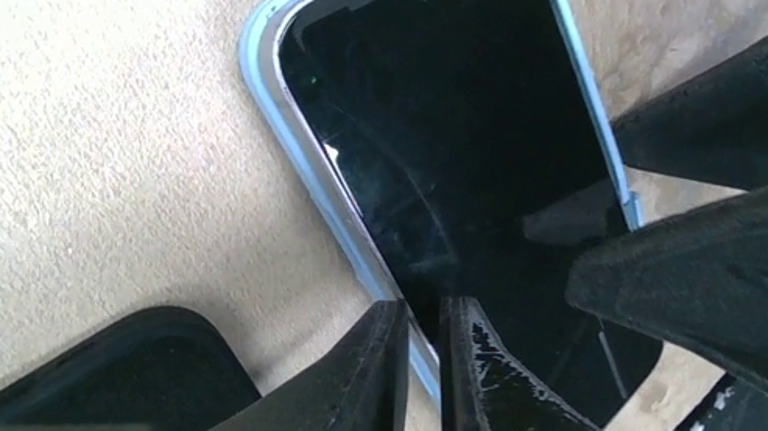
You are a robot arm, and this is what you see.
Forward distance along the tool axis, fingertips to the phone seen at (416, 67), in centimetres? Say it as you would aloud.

four centimetres

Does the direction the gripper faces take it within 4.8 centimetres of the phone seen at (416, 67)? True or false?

true

